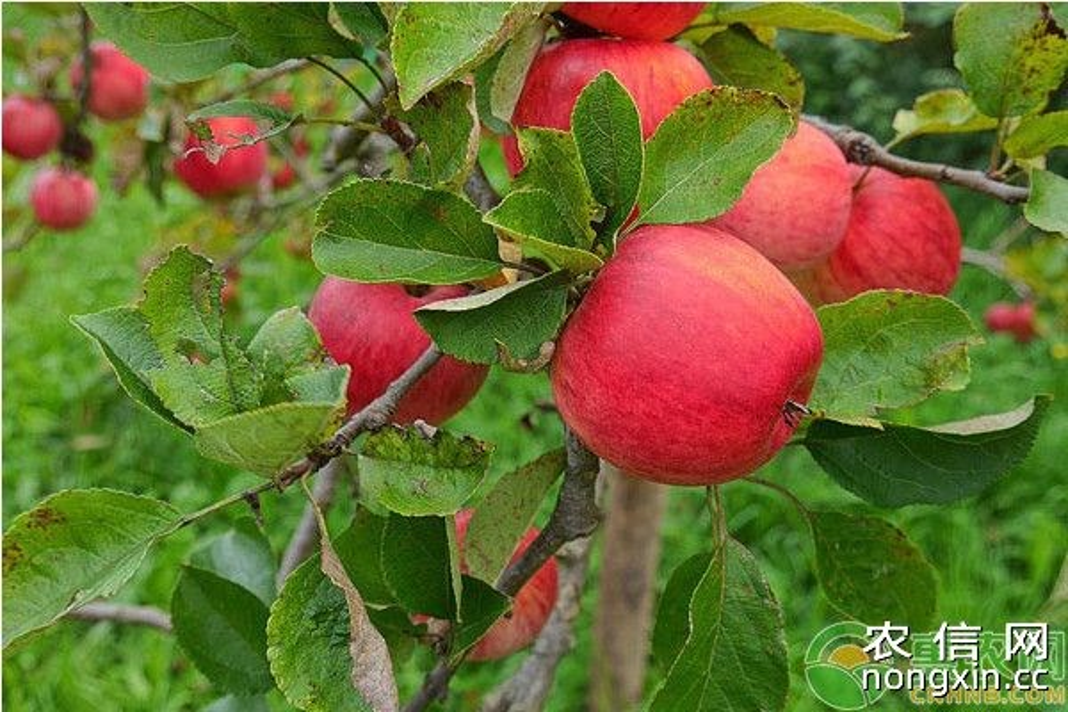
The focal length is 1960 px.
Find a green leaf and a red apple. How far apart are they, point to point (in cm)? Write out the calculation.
Green leaf: pixel (924, 456), depth ≈ 64.6 cm
Red apple: pixel (687, 358), depth ≈ 54.9 cm
Gap in the image plane ≈ 9.2 cm
Depth gap = 64.6 - 54.9 = 9.7 cm
Distance = √(gap in the image plane² + depth gap²) = √(9.2² + 9.7²) = 13.4 cm
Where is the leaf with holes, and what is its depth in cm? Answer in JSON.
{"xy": [403, 235], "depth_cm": 56.0}
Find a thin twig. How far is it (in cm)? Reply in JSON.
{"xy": [915, 168], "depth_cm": 67.3}
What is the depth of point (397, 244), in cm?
56.2
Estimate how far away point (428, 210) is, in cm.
56.0
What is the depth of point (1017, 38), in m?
0.650
